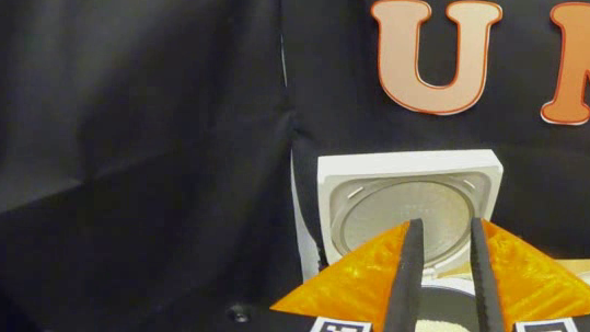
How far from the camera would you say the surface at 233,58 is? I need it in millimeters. The depth is 847 millimeters.
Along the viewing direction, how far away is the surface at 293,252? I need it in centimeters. Depth: 120.2 centimeters.
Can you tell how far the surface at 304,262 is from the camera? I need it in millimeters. It's 1318 millimeters away.
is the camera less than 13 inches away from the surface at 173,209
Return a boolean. false
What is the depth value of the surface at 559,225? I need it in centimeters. That's 67.4 centimeters.
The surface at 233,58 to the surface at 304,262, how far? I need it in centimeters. Best guess: 86.3 centimeters.
